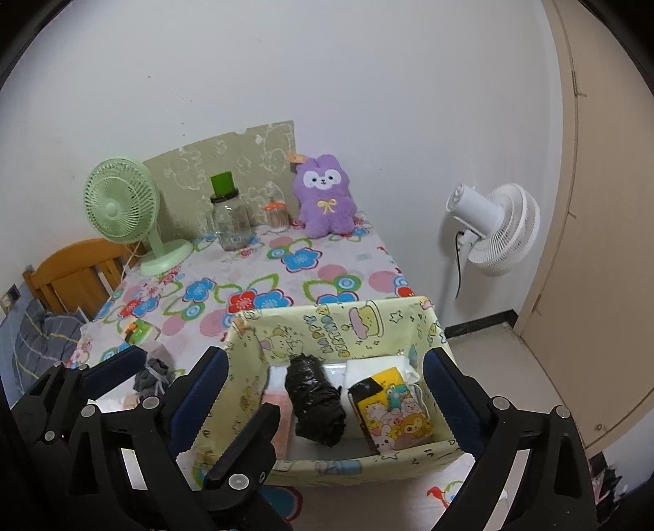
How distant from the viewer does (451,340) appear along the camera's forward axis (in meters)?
1.149

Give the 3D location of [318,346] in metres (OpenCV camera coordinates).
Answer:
(-0.007, 0.071, 0.262)

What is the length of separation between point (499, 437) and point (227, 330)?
1.246 ft

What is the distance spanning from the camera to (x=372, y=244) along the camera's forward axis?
0.537 meters

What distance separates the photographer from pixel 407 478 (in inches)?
6.49

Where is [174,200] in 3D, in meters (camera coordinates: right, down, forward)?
(-0.448, -0.238, 0.626)

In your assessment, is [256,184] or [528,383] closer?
[256,184]

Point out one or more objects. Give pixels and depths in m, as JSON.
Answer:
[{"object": "yellow cartoon tissue pack", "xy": [393, 413], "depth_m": 0.180}, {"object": "small grey drawstring pouch", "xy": [151, 374], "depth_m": 0.261}, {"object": "green-and-orange packet", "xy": [139, 329], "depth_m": 0.344}, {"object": "flowered tablecloth", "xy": [262, 278], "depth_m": 0.475}, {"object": "yellow cartoon-print box", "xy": [343, 327], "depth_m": 0.250}, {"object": "crumpled black bag", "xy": [313, 398], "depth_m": 0.217}]

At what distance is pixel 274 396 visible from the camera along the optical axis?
9.98 inches

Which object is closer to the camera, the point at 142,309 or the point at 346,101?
the point at 142,309

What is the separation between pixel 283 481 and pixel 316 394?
0.091 m

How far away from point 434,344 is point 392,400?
6.0 cm

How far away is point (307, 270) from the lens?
47.8 cm

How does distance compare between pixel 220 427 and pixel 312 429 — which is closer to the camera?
pixel 220 427

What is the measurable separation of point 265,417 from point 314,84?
693 millimetres

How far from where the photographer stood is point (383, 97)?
0.534 m

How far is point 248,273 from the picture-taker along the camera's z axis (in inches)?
19.52

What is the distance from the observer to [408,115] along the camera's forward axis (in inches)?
22.23
